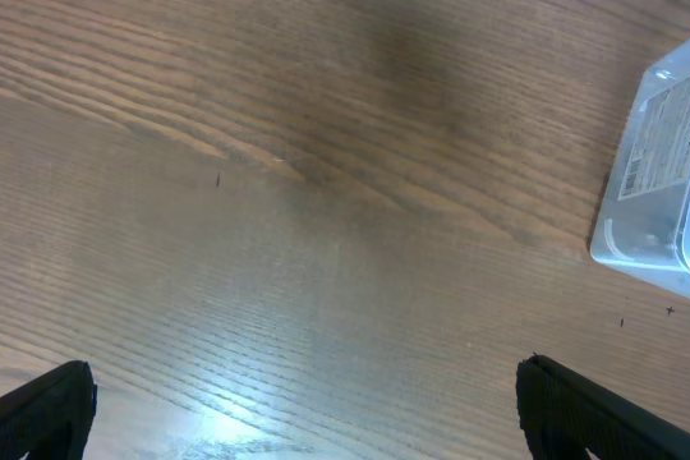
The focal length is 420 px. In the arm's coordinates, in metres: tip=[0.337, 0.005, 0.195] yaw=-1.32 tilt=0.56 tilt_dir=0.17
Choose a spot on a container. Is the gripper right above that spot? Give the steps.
Container: at (658, 206)
Going straight down, the gripper lands at: (303, 308)
Error right in the picture ≈ 0.208 m
Error up in the picture ≈ 0.066 m
Picture right, in the arm's axes = (cos(yaw), sin(yaw)) = (cos(-1.32), sin(-1.32)) = (0.248, -0.969)
Picture up, in the arm's axes = (-sin(yaw), cos(yaw)) = (0.969, 0.248)
Move = error right × picture right + error up × picture up = 0.208 × (0.248, -0.969) + 0.066 × (0.969, 0.248) = (0.116, -0.185) m
Goal = tip + move = (0.337, 0.005) + (0.116, -0.185) = (0.453, -0.180) m
Distance to move = √(0.116² + (-0.185)²) = 0.218 m
Lined up (within 0.02 m)? 0.218 ≥ 0.02, so no
